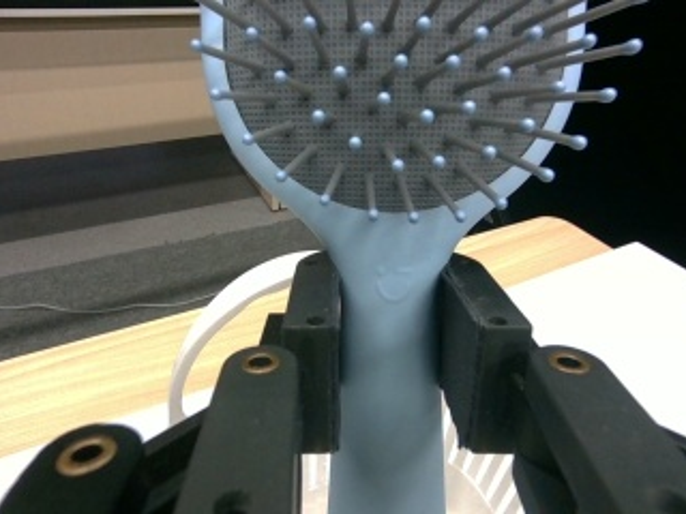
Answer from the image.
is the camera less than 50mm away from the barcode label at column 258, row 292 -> No barcode label visible.
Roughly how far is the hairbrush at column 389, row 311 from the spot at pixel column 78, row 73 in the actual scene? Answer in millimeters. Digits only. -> 1650
